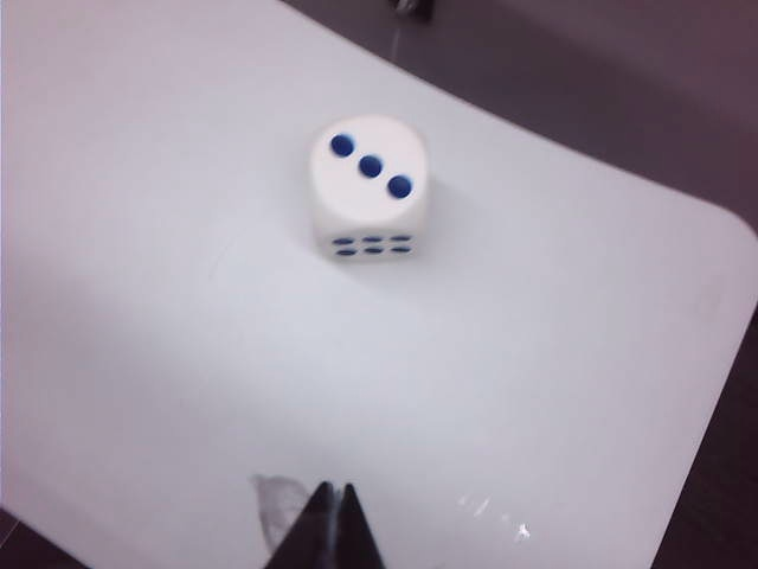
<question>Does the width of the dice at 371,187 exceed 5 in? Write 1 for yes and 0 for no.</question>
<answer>0</answer>
